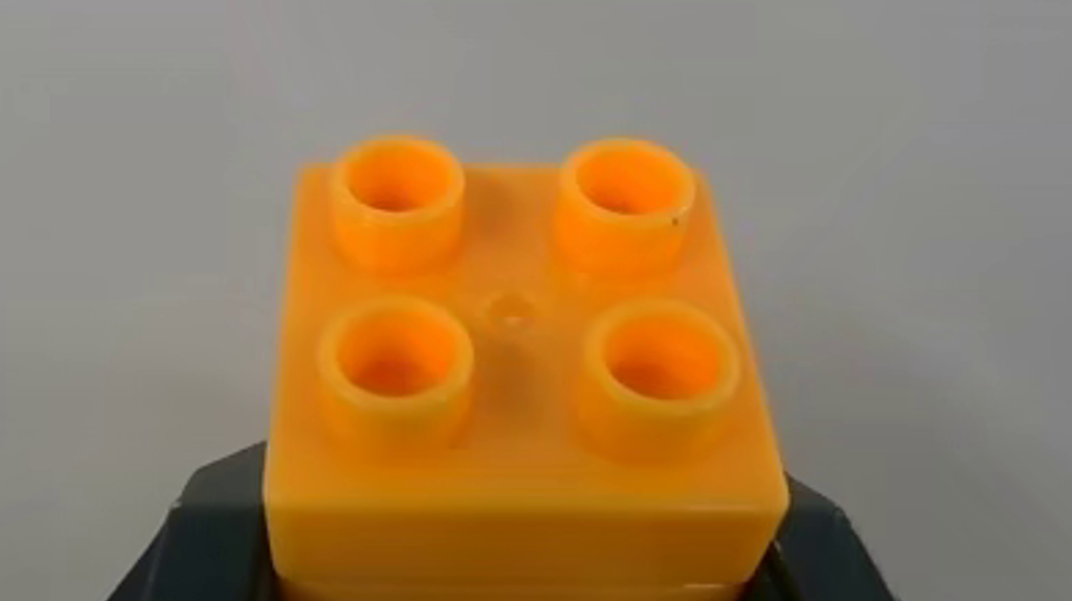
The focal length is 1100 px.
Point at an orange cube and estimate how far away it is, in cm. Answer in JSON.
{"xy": [527, 494], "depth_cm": 6.8}
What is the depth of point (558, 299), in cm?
7.8
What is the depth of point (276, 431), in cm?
7.1
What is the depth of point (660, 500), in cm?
6.8
